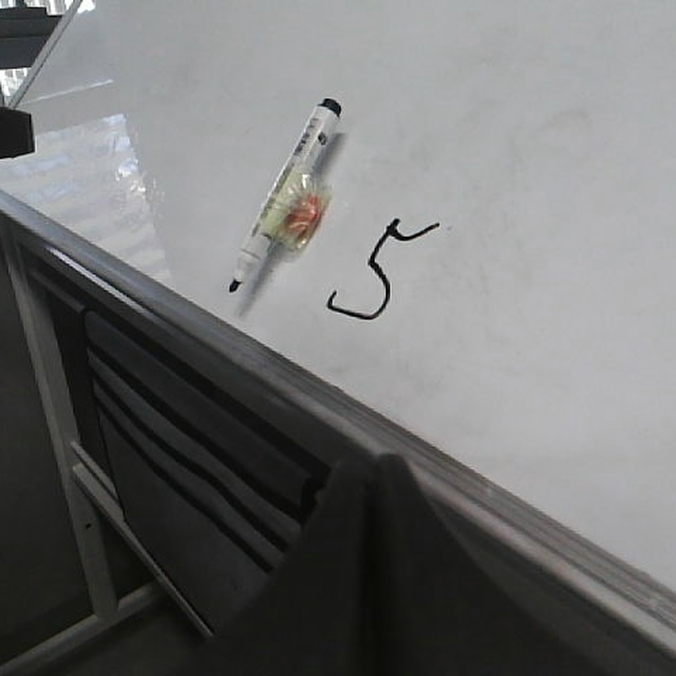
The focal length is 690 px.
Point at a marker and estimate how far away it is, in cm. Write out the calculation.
Location: (316, 137)
Edge pixels: (232, 292), (334, 101)
Apparent size = √((334 - 232)² + (292 - 101)²) = 217 px
Physical size ≈ 13.1 cm
Depth = focal length × physical size / apparent size = 690 × 13.1 / 217 = 41.7 cm
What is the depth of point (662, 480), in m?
0.256
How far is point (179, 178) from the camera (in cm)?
53.7
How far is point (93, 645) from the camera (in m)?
1.214
